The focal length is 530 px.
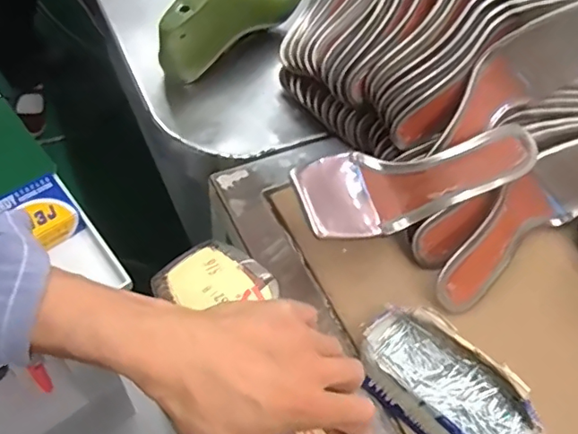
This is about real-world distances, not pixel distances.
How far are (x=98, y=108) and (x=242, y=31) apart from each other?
3.579 ft

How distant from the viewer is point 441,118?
49.7 cm

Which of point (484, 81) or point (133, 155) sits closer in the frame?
point (484, 81)

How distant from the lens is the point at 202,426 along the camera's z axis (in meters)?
0.278

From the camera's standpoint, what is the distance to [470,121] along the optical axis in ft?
1.611

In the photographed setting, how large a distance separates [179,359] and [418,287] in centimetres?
26.2

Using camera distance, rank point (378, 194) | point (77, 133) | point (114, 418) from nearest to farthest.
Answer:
point (378, 194), point (114, 418), point (77, 133)

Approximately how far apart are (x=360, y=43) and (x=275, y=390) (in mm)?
353

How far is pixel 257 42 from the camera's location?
67.8cm

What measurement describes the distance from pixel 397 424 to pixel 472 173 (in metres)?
0.220

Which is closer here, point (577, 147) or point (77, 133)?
point (577, 147)

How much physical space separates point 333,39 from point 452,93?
0.418 feet

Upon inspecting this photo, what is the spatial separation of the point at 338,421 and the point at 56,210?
40.8 centimetres

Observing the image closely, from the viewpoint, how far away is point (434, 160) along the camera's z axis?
46.8 centimetres

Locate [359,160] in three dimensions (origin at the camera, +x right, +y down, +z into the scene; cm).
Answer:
(6.1, -4.9, 46.4)

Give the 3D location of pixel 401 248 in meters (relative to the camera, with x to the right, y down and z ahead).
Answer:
(0.102, 0.029, 0.490)

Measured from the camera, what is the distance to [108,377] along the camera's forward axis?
82.2cm

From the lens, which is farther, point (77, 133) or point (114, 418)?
point (77, 133)

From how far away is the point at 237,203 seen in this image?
510mm

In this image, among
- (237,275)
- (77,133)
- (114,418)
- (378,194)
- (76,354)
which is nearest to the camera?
(76,354)

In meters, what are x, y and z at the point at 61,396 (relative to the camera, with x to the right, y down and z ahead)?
(-0.343, 0.271, 0.782)

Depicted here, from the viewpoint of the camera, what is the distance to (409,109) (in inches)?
19.37

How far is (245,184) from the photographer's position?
1.736ft
